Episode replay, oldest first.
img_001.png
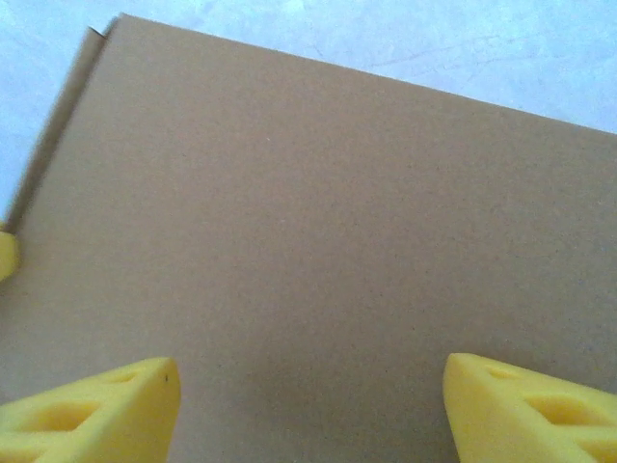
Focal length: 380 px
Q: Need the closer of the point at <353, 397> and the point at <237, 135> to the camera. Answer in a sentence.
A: Pretty sure it's the point at <353, 397>.
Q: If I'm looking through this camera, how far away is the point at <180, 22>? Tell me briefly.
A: Around 22.7 centimeters.
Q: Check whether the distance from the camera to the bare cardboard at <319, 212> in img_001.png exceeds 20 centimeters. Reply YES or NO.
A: NO
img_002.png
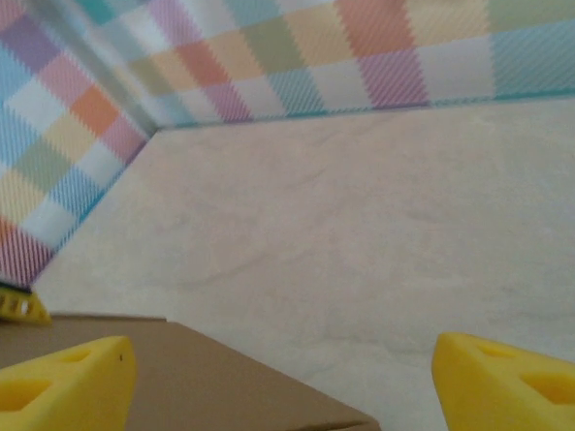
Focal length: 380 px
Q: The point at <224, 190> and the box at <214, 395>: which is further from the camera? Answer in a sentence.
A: I think the point at <224, 190>.
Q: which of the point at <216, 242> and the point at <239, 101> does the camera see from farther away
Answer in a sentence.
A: The point at <239, 101> is farther.
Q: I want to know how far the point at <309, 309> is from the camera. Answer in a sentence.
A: The point at <309, 309> sits about 41.9 centimeters away.
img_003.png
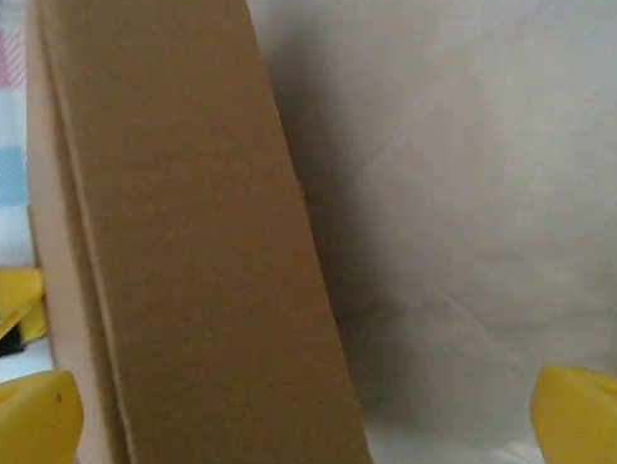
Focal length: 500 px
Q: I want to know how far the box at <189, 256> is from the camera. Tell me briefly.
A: Approximately 11.1 centimeters.
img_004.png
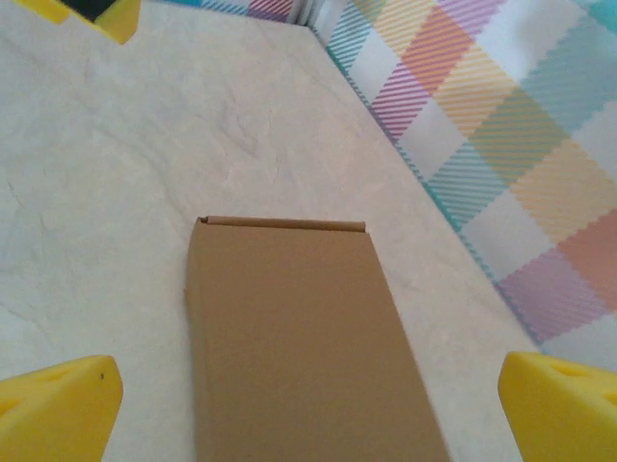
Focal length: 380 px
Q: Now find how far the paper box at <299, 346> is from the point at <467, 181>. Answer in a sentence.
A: It comes to 37.0 centimeters.
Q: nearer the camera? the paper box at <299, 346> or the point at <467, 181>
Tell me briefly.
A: the paper box at <299, 346>
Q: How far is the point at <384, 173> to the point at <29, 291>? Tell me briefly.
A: About 42.2 centimeters apart.
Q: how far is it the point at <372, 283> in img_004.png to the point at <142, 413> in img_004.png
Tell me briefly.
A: Straight line: 19.9 centimeters.
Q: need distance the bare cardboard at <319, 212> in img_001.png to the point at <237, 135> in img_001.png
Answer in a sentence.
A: My estimate is 4.3 centimeters.
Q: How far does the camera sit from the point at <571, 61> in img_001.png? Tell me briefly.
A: 15.3 centimeters, roughly.
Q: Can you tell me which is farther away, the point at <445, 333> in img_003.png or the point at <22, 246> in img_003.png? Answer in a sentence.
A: The point at <22, 246> in img_003.png lies farther out.
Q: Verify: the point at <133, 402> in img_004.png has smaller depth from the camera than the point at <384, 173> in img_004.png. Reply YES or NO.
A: YES
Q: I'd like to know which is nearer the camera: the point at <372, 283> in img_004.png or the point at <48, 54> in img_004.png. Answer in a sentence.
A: The point at <372, 283> in img_004.png is the nearer one.
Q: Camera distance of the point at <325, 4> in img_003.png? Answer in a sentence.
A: I'd estimate 14.6 centimeters.
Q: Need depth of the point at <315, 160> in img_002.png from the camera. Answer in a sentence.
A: That's 57.7 centimeters.
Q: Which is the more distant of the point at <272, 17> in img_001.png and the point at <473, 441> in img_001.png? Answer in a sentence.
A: The point at <272, 17> in img_001.png is further away.
